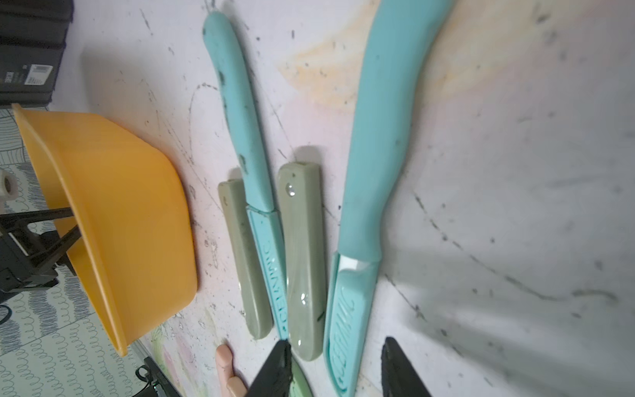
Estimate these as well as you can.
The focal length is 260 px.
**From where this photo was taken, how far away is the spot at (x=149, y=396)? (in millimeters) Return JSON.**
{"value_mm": 483}

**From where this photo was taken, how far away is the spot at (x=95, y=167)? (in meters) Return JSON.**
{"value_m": 0.175}

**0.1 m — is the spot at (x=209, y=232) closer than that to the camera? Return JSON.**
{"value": false}

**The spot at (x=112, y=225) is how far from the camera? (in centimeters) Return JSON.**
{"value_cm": 17.0}

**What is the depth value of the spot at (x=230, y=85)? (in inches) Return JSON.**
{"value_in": 4.8}

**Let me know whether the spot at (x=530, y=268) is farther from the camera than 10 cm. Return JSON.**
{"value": false}

